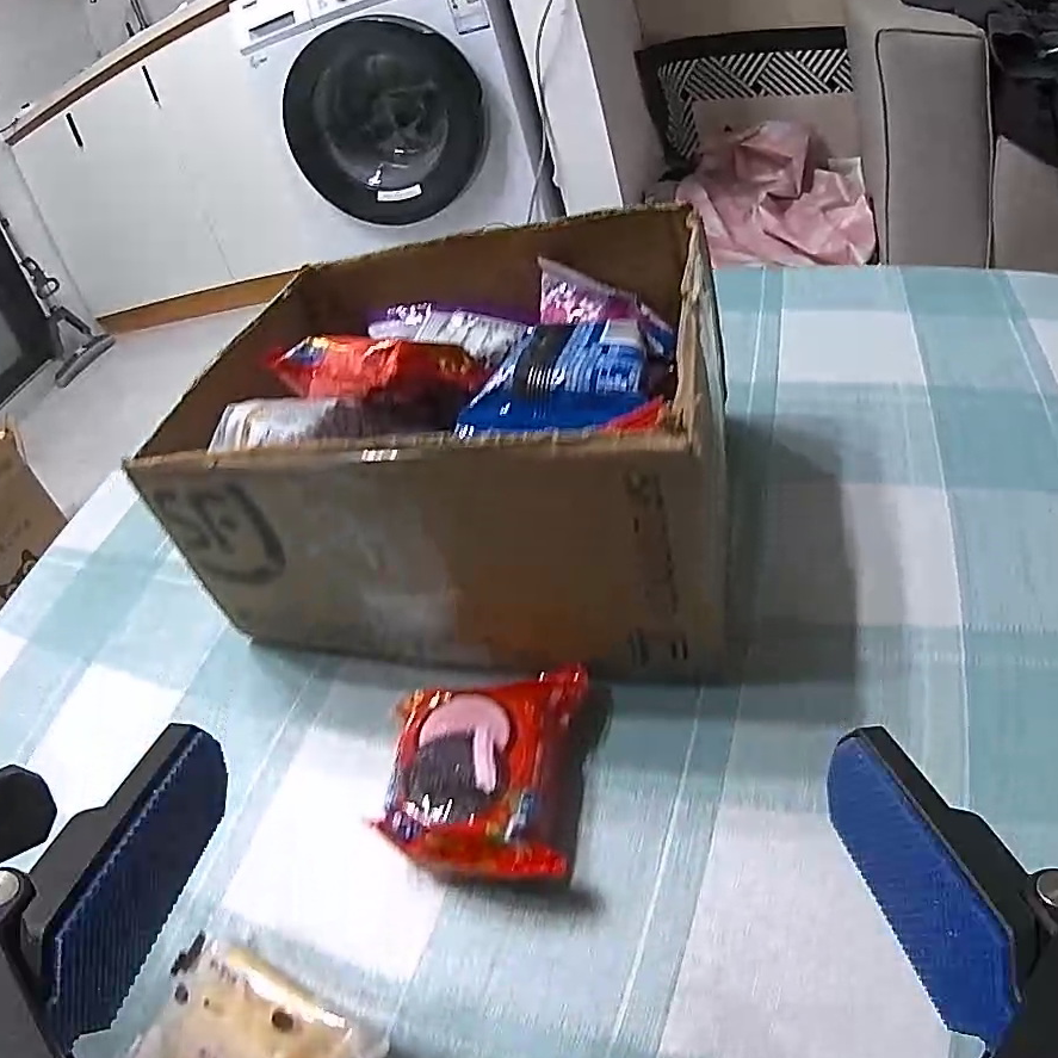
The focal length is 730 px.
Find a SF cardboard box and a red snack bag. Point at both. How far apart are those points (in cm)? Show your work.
SF cardboard box: at (529, 549), depth ≈ 22.2 cm
Red snack bag: at (482, 759), depth ≈ 22.4 cm
Difference in the image plane ≈ 6.8 cm
Depth difference = 22.4 - 22.2 = 0.2 cm
Straight-line distance = √(difference in the image plane² + depth difference²) = √(6.8² + 0.2²) = 6.8 cm
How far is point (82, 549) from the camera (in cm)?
43.9
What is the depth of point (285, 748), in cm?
27.9
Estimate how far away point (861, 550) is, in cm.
28.0
